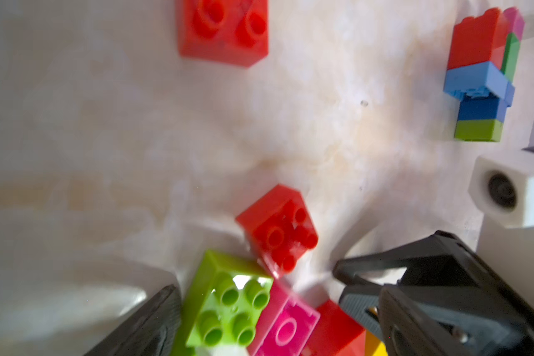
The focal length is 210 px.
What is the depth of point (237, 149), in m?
0.104
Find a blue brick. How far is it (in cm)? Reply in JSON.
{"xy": [476, 81], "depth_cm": 19.5}
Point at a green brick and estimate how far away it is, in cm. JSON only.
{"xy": [474, 130], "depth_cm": 23.2}
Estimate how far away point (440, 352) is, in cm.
6.3
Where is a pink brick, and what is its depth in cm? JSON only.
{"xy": [288, 319], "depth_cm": 11.5}
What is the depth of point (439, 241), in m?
0.161
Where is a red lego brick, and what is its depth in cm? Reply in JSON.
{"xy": [478, 42], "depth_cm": 19.5}
